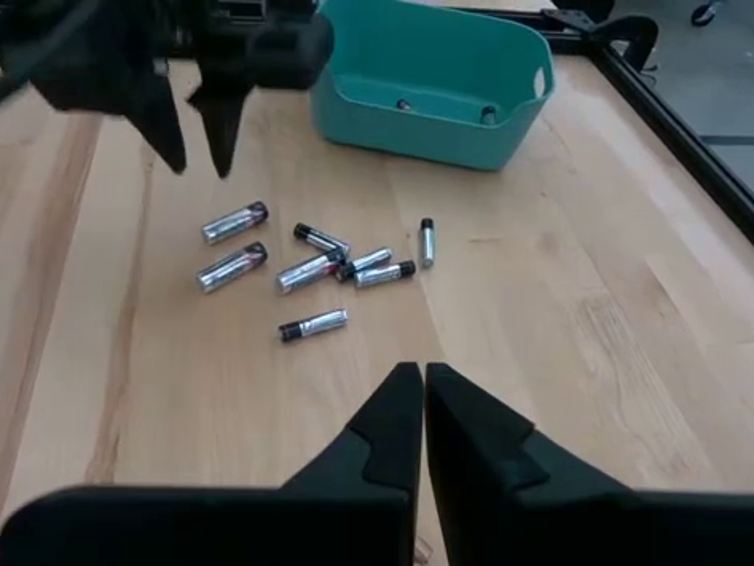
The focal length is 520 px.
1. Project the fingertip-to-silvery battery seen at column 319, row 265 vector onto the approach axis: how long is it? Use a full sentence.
In the pointing direction, the distance still to close between the jaws and the silvery battery seen at column 319, row 265 is 23.7 centimeters.
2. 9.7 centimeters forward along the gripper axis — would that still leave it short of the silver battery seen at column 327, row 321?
Yes
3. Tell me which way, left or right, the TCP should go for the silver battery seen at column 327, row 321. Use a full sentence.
With the gripper as reference, the silver battery seen at column 327, row 321 sits to the left.
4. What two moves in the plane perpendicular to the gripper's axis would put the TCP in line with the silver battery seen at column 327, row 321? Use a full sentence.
The in-plane displacement from the gripper axis to the silver battery seen at column 327, row 321 amounts to 4.1 centimeters to the left and 7.5 centimeters down.
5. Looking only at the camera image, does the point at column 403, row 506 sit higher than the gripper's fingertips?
No.
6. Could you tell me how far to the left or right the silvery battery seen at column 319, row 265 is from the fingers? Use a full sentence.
Laterally, the silvery battery seen at column 319, row 265 lies away from the gripper tips by 4.9 centimeters to the left.
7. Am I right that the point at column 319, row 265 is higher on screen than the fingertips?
Yes.
